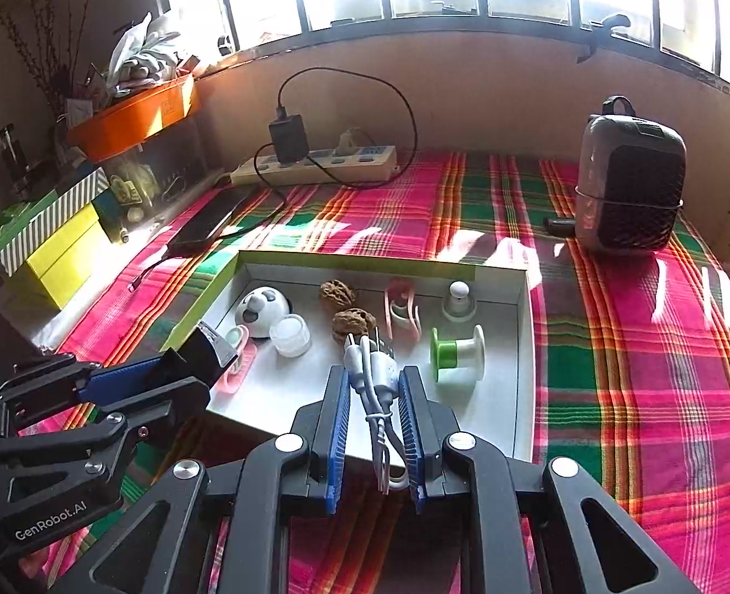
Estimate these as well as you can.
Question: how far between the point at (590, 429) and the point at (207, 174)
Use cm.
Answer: They're about 70.6 cm apart.

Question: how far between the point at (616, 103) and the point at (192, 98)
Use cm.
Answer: They're about 62.5 cm apart.

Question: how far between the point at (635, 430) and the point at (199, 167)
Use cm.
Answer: They're about 73.3 cm apart.

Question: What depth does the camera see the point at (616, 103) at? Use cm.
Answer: The camera is 21.2 cm from the point at (616, 103).

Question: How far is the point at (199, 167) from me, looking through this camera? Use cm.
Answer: I'd estimate 57.2 cm.

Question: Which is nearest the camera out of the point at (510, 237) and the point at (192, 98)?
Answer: The point at (510, 237) is in front.

